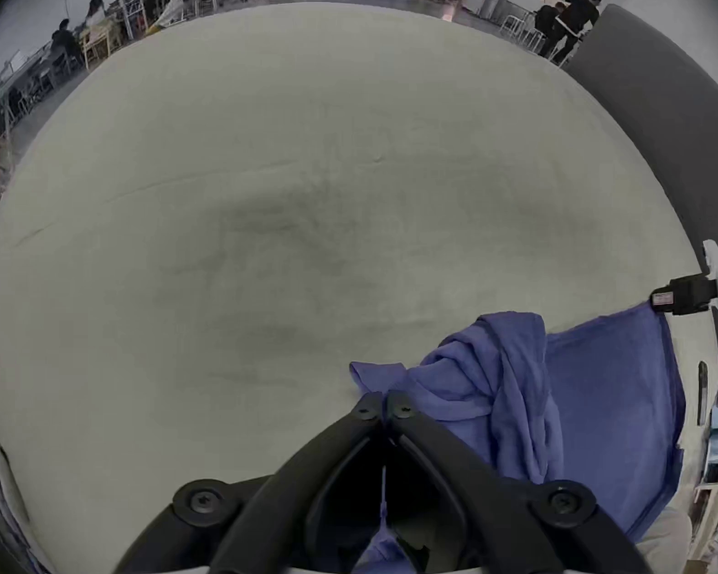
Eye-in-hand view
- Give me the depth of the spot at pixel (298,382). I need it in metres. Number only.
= 0.163
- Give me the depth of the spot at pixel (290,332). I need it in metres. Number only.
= 0.173
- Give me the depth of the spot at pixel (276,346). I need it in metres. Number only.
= 0.169
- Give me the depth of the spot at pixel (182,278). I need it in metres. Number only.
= 0.175
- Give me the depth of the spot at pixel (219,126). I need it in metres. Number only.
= 0.233
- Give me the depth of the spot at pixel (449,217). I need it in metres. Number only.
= 0.219
